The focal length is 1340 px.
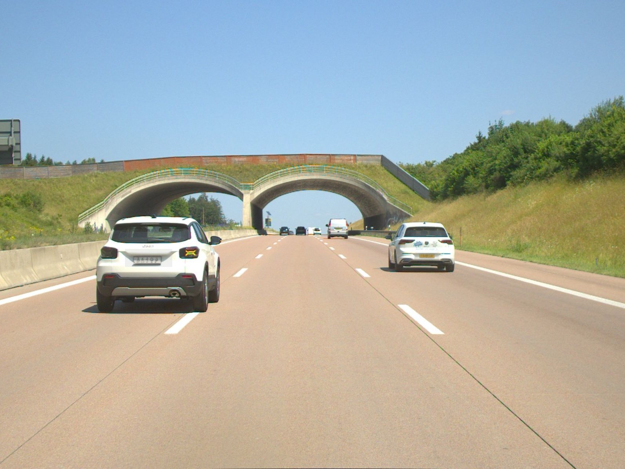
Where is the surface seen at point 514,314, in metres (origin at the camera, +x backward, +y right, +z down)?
(-21.06, 3.18, 1.26)

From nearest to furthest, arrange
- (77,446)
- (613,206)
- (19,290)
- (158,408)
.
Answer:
(77,446) → (158,408) → (19,290) → (613,206)

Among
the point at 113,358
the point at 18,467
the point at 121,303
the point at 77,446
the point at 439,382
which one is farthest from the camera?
the point at 121,303

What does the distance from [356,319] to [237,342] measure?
378 cm

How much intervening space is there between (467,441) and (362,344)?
268 inches

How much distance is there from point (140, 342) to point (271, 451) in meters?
7.82

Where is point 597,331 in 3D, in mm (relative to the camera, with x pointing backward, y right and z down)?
(-18191, 3878, 1305)

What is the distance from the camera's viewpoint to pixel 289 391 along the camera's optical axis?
467 inches

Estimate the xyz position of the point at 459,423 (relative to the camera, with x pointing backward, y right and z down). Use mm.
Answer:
(-10049, 1106, 1407)

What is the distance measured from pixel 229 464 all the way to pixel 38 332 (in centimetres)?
991

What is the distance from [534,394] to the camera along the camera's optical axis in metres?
11.7

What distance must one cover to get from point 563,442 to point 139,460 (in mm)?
2892

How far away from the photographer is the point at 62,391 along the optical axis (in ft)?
38.6

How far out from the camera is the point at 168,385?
480 inches

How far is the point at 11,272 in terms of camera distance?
28742mm

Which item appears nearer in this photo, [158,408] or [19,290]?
[158,408]

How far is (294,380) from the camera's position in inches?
501

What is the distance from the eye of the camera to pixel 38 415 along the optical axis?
33.9 feet

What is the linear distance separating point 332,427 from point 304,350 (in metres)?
5.53

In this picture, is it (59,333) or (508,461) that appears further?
(59,333)

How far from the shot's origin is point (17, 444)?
354 inches

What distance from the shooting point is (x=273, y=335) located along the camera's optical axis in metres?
17.3

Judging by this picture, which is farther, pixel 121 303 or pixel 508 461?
pixel 121 303
